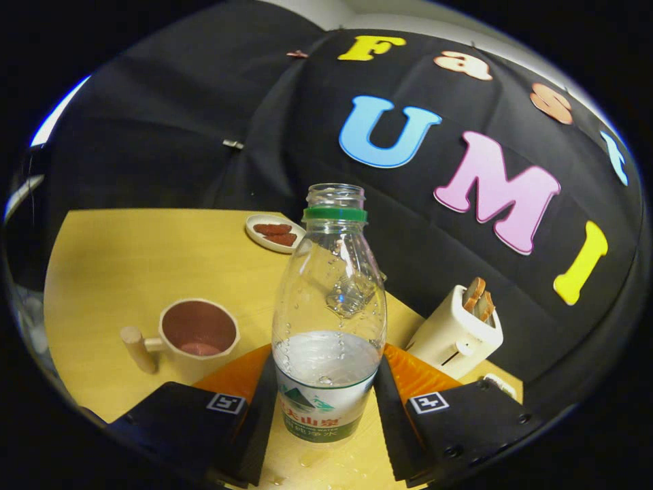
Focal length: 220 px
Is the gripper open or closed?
partly open, closed around an object

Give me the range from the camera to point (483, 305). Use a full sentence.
The estimated depth of point (483, 305) from the camera is 0.297 meters.

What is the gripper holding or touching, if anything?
a clear plastic water bottle

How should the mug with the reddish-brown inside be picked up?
Grasp it by its handle and keep it upright.

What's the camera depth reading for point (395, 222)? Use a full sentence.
Point (395, 222) sits 0.636 meters from the camera.

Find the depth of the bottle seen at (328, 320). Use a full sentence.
The bottle seen at (328, 320) sits 0.093 meters from the camera.

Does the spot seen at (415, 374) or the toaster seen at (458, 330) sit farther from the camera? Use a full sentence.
Between the toaster seen at (458, 330) and the spot seen at (415, 374), the one that lies farther from the camera is the toaster.

